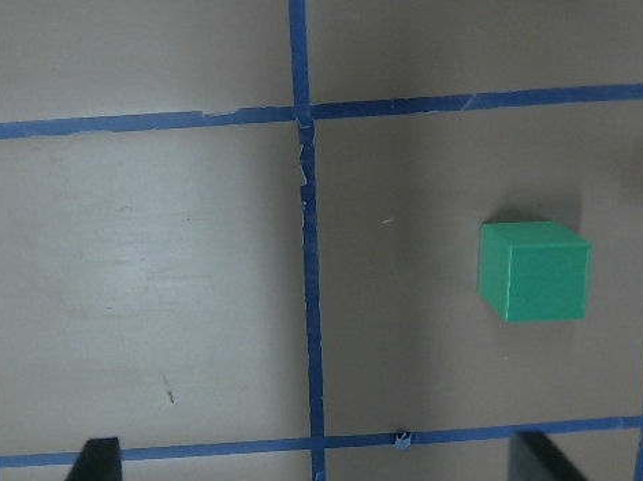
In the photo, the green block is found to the right of the gripper.
